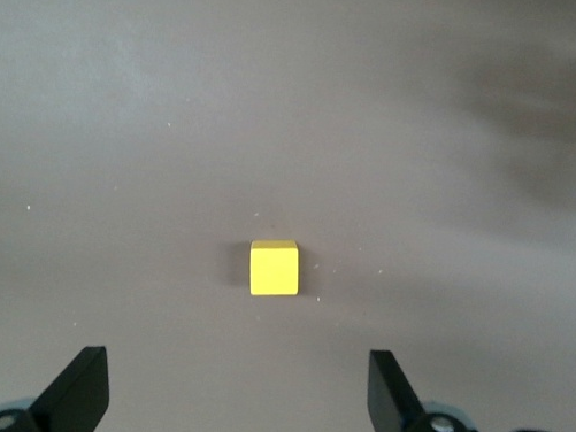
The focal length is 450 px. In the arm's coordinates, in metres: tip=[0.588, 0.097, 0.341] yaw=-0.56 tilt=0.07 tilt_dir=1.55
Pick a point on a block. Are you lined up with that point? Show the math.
Block: at (275, 257)
Going straight down, the gripper lands at: (271, 236)
Gap right in the image ≈ 0.006 m
Gap up in the image ≈ -0.017 m
Image right, in the arm's axes = (cos(yaw), sin(yaw)) = (cos(-0.56), sin(-0.56)) = (0.847, -0.531)
Image up, in the arm's axes = (-sin(yaw), cos(yaw)) = (0.531, 0.847)
Move = gap right × image right + gap up × image up = 0.006 × (0.847, -0.531) + (-0.017) × (0.531, 0.847) = (-0.004, -0.018) m
New position = tip + move = (0.588, 0.097) + (-0.004, -0.018) = (0.584, 0.079) m
Length of the move = √((-0.004)² + (-0.018)²) = 0.018 m
Lined up (within 0.02 m)? 0.018 < 0.02, so yes
